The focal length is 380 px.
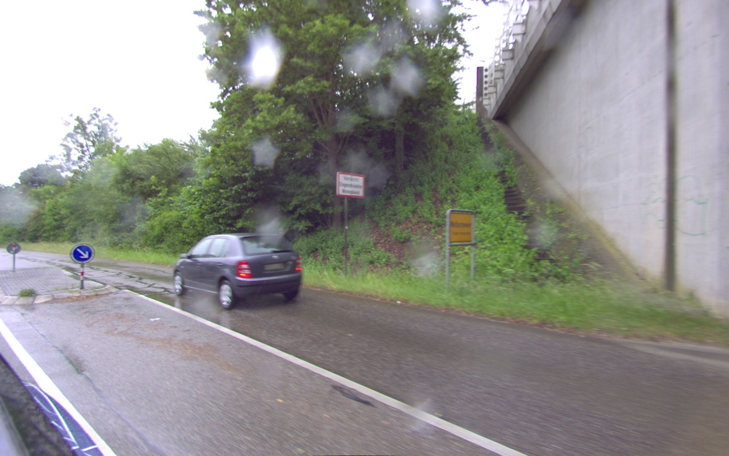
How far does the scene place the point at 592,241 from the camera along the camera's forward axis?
9278 millimetres

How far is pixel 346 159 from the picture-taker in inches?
741

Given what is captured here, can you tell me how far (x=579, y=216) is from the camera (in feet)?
34.9

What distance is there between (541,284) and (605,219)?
12.1 ft

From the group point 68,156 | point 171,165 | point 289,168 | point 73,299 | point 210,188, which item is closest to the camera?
point 73,299

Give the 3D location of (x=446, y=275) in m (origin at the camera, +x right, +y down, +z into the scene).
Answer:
(2.13, 1.15, 9.18)

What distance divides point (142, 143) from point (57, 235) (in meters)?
22.3

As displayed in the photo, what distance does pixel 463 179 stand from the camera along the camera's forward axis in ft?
48.5

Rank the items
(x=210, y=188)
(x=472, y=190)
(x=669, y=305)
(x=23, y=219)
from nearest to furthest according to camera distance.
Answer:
1. (x=669, y=305)
2. (x=472, y=190)
3. (x=210, y=188)
4. (x=23, y=219)

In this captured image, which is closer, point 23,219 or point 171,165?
point 171,165

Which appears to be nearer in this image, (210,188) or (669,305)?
(669,305)

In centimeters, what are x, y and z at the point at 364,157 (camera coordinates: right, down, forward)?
(24, -306, 1714)

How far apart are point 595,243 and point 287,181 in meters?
11.0

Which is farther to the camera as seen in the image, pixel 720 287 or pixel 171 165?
pixel 171 165

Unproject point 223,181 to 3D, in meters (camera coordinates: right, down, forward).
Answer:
(-5.79, -1.85, 16.15)

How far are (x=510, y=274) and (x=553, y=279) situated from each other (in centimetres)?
83

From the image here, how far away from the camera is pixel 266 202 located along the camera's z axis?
53.9 ft

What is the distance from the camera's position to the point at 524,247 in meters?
9.08

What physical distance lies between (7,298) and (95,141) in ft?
116

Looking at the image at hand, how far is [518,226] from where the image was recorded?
1011 cm

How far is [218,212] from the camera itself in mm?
16418

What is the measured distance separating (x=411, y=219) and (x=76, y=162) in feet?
128

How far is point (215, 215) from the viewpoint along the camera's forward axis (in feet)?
53.3
